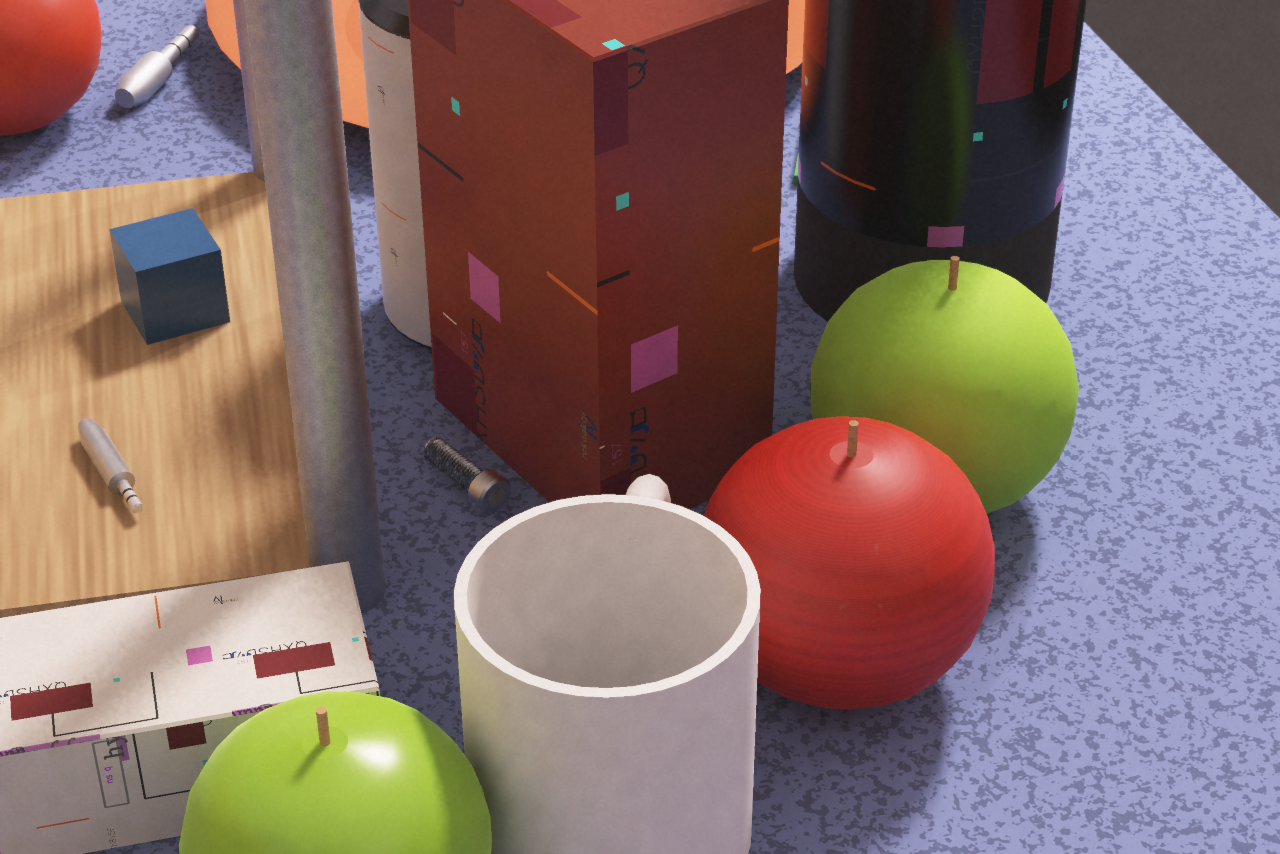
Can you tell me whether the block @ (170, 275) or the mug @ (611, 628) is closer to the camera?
the mug
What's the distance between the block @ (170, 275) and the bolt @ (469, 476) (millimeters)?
about 124 millimetres
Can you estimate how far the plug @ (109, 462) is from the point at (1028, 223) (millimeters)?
about 298 millimetres
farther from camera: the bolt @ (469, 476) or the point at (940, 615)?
the bolt @ (469, 476)
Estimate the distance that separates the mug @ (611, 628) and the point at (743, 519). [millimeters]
about 44 millimetres
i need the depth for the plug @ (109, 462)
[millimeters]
about 702 millimetres
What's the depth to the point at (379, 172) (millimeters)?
about 748 millimetres
